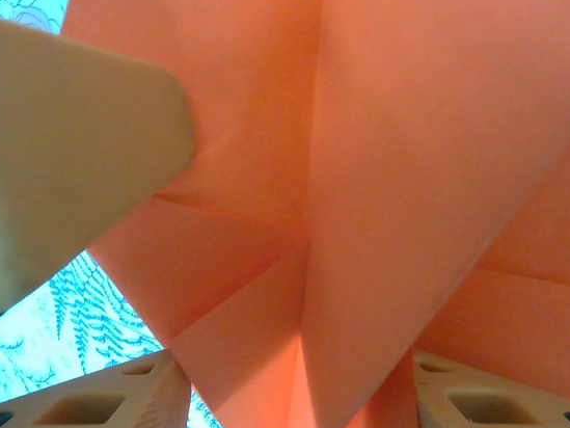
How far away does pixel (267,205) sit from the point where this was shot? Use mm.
It's roughly 80 mm from the lens.

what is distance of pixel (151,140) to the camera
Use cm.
It's roughly 6 cm from the lens.

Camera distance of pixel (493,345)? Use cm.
It's about 8 cm away.

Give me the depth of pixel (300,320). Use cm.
It's 9 cm away.

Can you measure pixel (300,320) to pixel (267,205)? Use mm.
About 30 mm, straight-line.

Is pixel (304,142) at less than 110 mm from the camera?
Yes.

